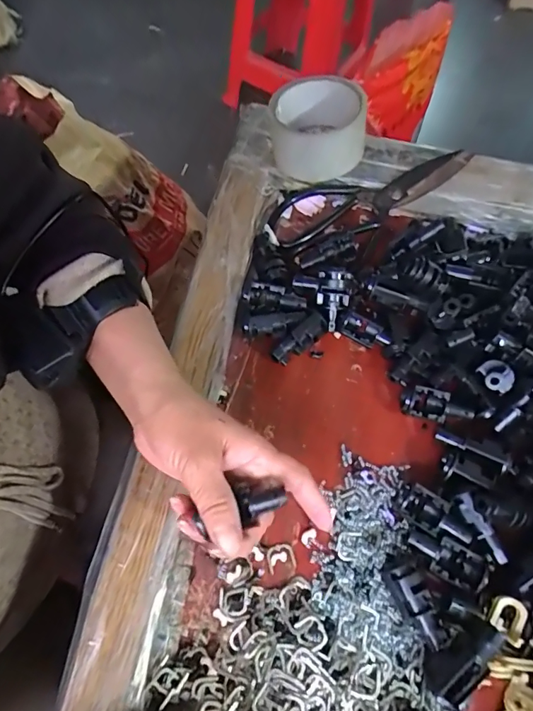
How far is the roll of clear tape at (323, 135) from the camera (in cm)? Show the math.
Opposite edges: (317, 75), (317, 182)
Real size ~ 10.1 cm
Size in pixels = 182 - 75 = 107 px
Focal length ~ 440 px
Distance from the camera = focal length * real size / size in pixels = 440 * 10.1 / 107 = 41.5 cm
